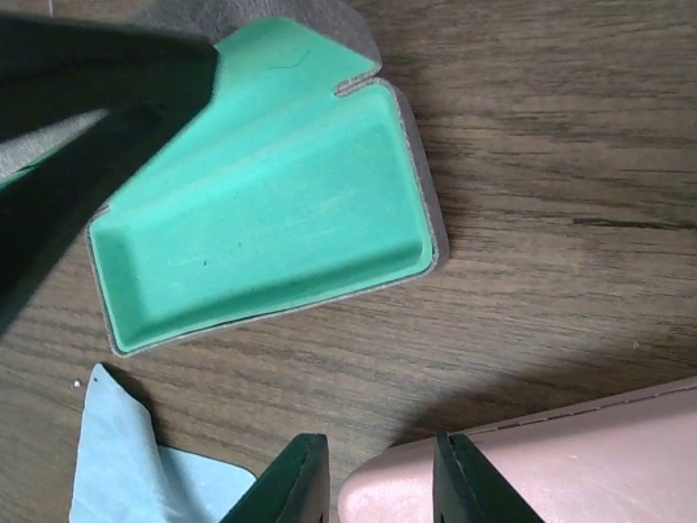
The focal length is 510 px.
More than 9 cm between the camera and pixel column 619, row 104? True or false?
true

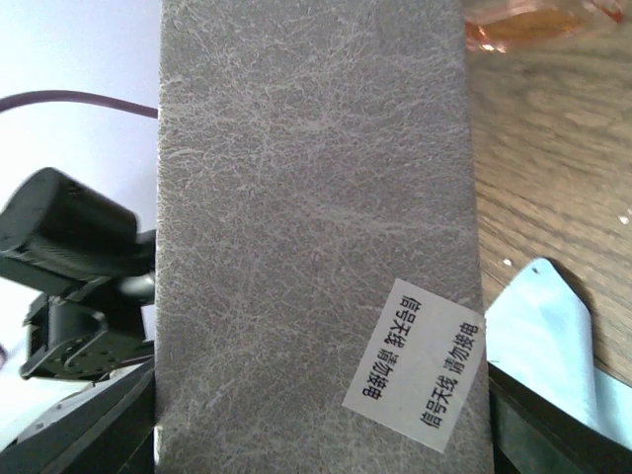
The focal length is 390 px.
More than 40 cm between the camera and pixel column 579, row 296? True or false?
false

